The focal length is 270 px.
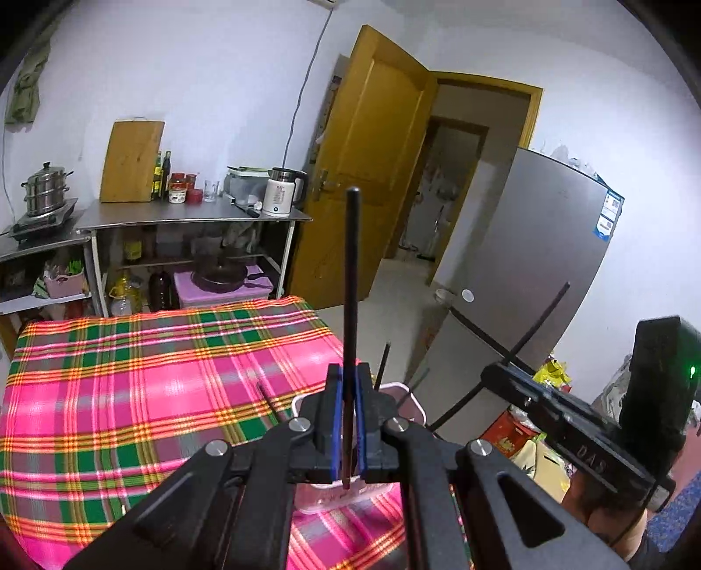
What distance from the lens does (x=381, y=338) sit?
6.216 ft

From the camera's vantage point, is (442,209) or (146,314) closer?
(146,314)

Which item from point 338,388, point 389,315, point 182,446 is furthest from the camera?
point 389,315

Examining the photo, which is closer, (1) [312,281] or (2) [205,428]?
(2) [205,428]

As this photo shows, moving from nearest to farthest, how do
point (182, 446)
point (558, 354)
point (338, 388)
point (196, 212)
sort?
point (338, 388), point (182, 446), point (196, 212), point (558, 354)

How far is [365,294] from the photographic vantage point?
230.1 cm

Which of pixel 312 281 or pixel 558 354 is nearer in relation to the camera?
pixel 558 354

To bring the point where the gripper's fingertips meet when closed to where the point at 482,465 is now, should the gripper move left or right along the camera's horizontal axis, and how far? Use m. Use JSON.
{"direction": "right", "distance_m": 0.036}

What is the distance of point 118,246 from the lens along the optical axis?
1.000m

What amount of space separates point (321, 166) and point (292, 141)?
375 millimetres

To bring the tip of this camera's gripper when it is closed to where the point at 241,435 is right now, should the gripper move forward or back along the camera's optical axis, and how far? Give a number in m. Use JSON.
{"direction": "forward", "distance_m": 0.203}

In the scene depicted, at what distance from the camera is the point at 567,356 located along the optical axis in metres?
1.130

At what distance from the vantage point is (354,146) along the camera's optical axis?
1.392 metres

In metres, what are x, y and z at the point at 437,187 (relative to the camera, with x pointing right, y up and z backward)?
(1.313, 1.642, -3.508)

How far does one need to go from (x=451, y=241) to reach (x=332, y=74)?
212.8cm

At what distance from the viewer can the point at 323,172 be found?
136.8cm

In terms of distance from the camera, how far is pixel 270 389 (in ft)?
1.395

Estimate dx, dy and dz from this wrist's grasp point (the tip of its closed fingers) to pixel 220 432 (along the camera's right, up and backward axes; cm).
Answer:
(-18.0, -15.3, -19.2)

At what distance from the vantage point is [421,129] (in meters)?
1.612

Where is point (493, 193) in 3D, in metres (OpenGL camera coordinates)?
(1.503, 1.108, -2.310)

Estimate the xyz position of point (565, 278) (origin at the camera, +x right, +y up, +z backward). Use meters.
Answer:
(0.789, 0.082, -0.733)

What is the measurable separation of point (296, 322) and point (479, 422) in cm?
102.4

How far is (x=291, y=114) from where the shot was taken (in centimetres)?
136.2

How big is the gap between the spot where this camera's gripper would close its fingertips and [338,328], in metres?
1.733

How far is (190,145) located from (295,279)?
105.1 centimetres

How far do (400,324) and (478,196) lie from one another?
1.630 meters

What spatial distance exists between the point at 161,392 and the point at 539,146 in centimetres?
182.2
